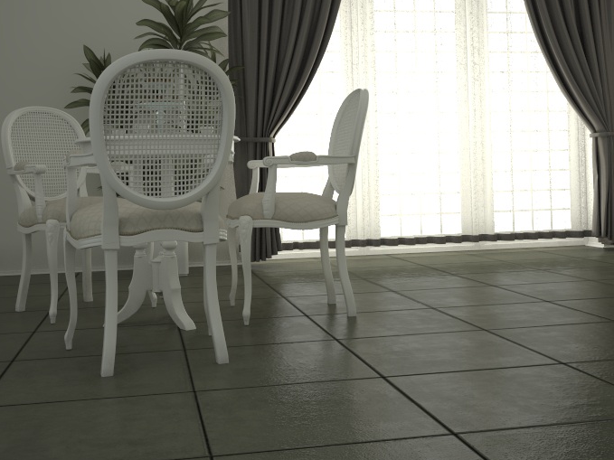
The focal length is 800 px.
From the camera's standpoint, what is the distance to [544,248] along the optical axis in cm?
672

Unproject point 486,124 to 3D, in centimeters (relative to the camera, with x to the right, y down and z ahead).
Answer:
(145, -85, 641)

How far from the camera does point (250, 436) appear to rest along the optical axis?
6.55 feet

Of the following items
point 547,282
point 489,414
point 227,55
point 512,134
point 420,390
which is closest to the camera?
point 489,414

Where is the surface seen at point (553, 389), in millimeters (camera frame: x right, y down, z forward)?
(709, 457, 2349)

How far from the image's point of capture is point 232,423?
6.90ft

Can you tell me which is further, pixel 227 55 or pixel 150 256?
pixel 227 55

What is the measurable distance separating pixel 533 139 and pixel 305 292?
2884mm

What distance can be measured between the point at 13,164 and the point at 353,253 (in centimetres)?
317

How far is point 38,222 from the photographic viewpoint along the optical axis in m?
3.75

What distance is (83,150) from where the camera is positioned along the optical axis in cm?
342

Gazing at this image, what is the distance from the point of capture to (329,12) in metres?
5.99

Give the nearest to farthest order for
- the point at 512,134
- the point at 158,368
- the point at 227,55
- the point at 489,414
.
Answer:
the point at 489,414, the point at 158,368, the point at 227,55, the point at 512,134

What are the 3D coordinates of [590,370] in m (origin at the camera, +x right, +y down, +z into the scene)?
(0.89, 0.44, 2.56)

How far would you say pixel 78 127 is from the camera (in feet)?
14.3

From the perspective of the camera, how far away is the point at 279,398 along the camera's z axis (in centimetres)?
233

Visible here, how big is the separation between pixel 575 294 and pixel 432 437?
8.11 ft

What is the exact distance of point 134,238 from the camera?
2672 mm

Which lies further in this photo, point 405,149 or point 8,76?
point 405,149

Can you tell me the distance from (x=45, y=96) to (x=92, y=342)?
3.11 meters

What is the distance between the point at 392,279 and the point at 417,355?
6.97 ft

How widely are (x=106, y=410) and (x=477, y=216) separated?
4584 mm
